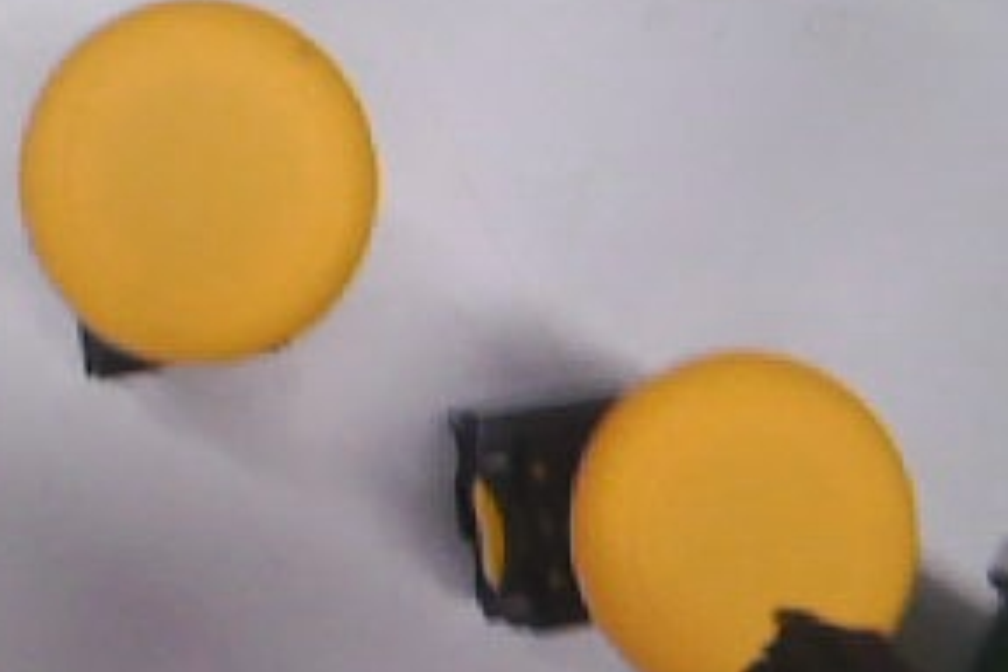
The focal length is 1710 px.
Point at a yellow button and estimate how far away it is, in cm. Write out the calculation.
Location: (197, 145)
Opposite edges: (199, 1), (199, 362)
Span in the image = 362 - 1 = 361 px
True span ≈ 3.9 cm
Depth = focal length * true span / span in the image = 1710 * 3.9 / 361 = 18.5 cm
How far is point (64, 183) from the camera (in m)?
0.18
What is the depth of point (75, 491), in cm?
25.4
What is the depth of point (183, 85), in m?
0.18
